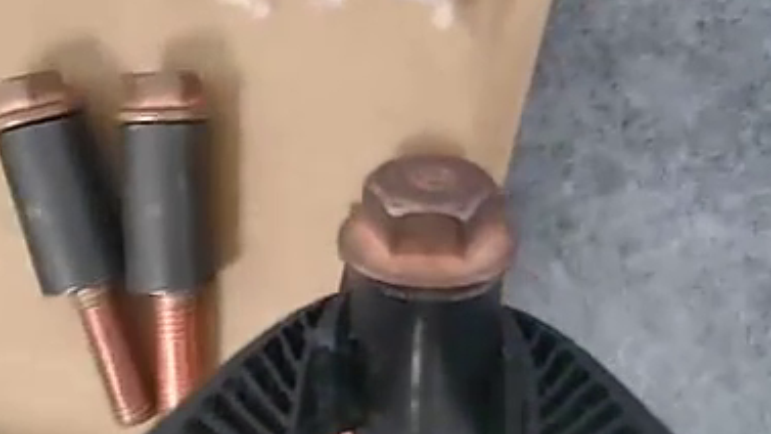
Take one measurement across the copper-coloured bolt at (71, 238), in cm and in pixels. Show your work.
Actual size ≈ 7.3 cm
Opposite edges: (21, 76), (129, 424)
Size in the image = sqrt((129 - 21)^2 + (424 - 76)^2) = 364 px
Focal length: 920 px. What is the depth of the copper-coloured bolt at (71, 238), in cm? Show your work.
Depth = focal length * actual size / size in the image = 920 * 7.3 / 364 = 18.5 cm
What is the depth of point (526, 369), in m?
0.114
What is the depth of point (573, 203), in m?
0.196
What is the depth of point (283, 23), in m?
0.195
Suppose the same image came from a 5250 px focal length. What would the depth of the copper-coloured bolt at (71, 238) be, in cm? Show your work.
Depth = focal length * actual size / size in the image = 5250 * 7.3 / 364 = 105.3 cm
